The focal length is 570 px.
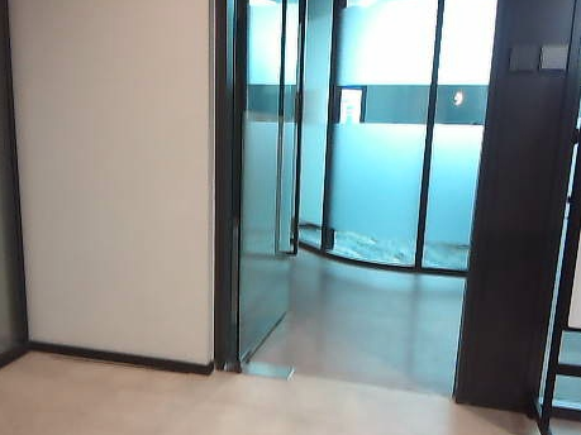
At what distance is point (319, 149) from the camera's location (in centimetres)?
486.0

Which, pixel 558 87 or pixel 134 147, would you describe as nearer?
pixel 558 87

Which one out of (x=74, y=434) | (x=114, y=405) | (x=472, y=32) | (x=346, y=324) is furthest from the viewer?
(x=472, y=32)

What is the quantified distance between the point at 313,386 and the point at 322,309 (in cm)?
114.8

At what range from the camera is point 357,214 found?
465.0 cm

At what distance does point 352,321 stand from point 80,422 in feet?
5.697

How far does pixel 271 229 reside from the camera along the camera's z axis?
10.160 feet

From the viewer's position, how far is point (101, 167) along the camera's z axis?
2.515 meters

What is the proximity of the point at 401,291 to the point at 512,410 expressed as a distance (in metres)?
1.808

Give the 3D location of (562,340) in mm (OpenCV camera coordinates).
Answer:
(965, 440, 2072)

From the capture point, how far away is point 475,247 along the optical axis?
2281 millimetres

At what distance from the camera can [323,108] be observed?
4790 mm

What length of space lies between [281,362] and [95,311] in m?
0.914

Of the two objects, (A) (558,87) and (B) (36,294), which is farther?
(B) (36,294)

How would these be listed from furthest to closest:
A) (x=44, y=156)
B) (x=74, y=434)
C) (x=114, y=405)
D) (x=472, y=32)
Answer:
(x=472, y=32), (x=44, y=156), (x=114, y=405), (x=74, y=434)

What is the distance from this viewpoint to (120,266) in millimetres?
2572

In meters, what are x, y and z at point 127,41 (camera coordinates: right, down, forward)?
(-0.673, -0.725, 2.395)

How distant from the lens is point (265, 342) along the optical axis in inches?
117.51

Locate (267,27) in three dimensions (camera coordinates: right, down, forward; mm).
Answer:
(-110, -905, 2803)

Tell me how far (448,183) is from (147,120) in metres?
2.364

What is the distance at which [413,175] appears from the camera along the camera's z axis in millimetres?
4247

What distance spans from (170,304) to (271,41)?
1.374 metres

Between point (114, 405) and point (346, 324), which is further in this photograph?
point (346, 324)
